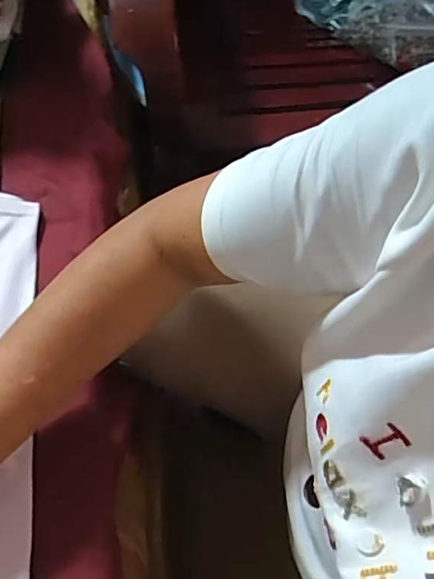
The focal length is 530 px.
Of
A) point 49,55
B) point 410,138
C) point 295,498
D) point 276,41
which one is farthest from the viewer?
point 276,41

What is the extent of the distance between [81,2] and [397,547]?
0.75 metres

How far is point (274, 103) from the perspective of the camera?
772 millimetres

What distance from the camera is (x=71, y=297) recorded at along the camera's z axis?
14.73 inches

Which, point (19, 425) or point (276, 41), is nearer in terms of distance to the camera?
point (19, 425)

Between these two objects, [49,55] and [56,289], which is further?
[49,55]

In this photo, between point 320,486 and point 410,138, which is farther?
point 320,486

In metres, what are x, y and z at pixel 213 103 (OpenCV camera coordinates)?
(-0.005, -0.280, 0.781)

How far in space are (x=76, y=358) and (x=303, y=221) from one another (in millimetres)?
183

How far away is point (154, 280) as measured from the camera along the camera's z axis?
379mm

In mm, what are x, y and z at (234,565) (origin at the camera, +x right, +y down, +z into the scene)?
(26, 378, 758)

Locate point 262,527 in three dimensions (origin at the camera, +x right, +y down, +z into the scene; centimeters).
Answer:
(6.7, 33.8, 78.1)

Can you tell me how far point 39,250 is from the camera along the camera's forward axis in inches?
20.84

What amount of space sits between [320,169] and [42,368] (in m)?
0.22

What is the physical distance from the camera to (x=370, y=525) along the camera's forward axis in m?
0.30

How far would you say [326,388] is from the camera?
13.02 inches

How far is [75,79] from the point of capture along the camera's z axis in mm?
642

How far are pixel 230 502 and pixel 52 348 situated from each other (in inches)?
20.10

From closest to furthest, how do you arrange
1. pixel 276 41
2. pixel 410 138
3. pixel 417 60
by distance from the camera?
pixel 410 138 < pixel 417 60 < pixel 276 41

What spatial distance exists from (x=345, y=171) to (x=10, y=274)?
0.33 meters

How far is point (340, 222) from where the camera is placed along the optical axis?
284 mm

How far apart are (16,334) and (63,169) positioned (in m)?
0.26

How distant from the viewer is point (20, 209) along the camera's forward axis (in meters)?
0.53
